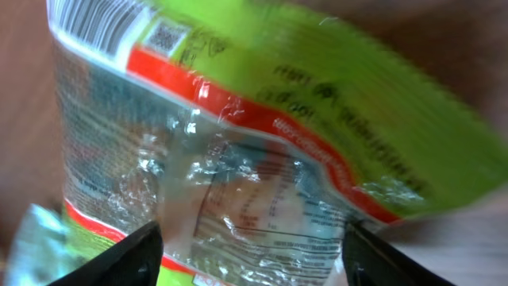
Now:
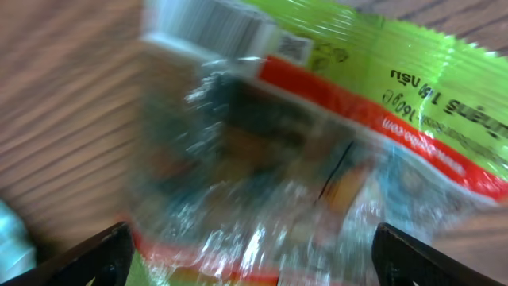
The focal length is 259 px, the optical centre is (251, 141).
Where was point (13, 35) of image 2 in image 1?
[37, 86]
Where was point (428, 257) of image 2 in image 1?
on the gripper
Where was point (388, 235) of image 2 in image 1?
on the gripper
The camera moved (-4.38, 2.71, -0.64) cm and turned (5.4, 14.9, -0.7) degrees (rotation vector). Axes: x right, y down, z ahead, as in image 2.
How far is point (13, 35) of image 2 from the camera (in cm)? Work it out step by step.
In image 1: (37, 86)
Lens distortion: small
With the camera's turn undone = (37, 86) rotated by (-5.4, -14.9, 0.7) degrees = (-104, 94)
Parallax in x = -104 - 13 = -117 px
Pixels from centre = -104 - 251 = -355 px
Depth = (focal length × move right - pixels from centre × move ahead) / parallax = (259 × (-4.38) - (-355) × (-0.64)) / (-117) = (-1134.42 - 227.2) / (-117) = -1361.62 / (-117) = 11.6 cm
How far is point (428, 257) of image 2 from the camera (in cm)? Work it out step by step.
In image 1: it moves with the camera, so can't triangulate
Estimated depth ≈ 6.7 cm
